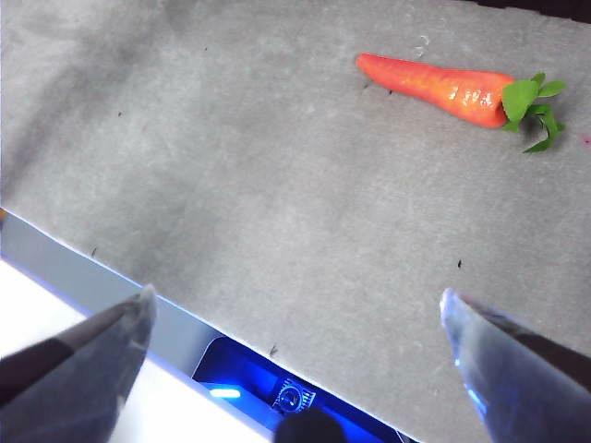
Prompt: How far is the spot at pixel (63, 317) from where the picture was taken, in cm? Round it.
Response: 42

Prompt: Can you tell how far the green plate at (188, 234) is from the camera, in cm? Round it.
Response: not visible

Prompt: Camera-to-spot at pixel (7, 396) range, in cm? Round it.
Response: 7

